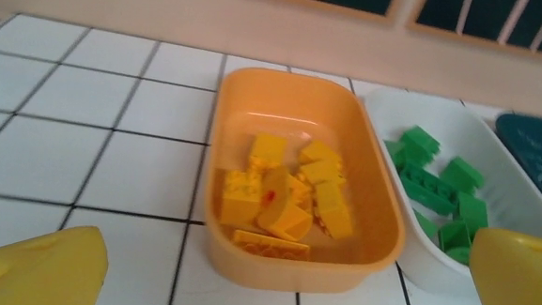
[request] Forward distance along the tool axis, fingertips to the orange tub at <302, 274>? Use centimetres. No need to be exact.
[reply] 12
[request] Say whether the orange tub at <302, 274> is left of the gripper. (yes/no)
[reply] no
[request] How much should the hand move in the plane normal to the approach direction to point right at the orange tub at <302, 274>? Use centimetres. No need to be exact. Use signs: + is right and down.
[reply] [1, 16]
